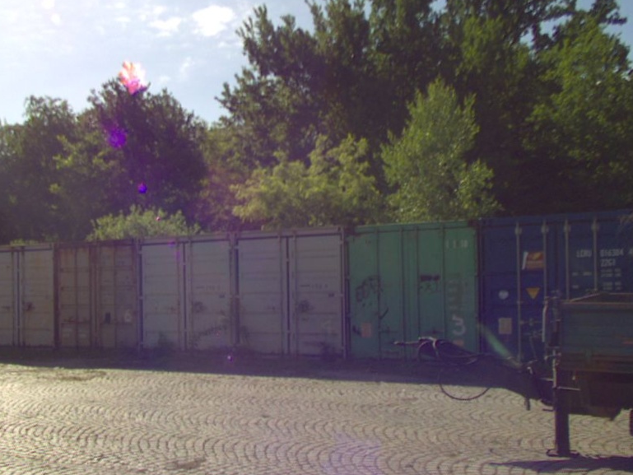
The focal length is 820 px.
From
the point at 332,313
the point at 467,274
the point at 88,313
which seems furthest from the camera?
the point at 88,313

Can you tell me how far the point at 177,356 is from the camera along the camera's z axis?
55.3 ft

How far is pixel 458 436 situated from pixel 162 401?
4.29m

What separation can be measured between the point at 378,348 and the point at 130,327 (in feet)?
18.7

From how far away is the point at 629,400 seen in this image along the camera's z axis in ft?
23.4

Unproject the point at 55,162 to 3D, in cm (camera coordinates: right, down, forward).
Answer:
(-1526, -430, 4673)

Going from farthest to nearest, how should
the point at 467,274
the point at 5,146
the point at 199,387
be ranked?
the point at 5,146 → the point at 467,274 → the point at 199,387

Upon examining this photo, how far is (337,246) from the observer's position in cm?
1588

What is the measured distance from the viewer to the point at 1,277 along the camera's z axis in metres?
19.4

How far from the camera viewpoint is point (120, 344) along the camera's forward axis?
56.8ft

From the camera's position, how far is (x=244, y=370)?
14460 millimetres

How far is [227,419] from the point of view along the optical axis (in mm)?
9386

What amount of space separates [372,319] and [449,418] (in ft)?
19.8

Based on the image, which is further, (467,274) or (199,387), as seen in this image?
(467,274)

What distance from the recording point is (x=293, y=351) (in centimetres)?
1614

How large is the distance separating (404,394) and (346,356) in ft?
14.4

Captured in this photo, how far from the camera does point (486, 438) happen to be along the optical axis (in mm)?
8345

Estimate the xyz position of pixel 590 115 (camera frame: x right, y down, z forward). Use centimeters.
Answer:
(1143, -495, 3752)

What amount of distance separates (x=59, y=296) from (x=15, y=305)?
1.44 meters

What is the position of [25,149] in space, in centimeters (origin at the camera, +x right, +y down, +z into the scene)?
(-1726, -513, 4725)

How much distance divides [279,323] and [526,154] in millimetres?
26359

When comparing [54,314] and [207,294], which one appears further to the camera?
[54,314]

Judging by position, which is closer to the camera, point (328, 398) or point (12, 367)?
point (328, 398)
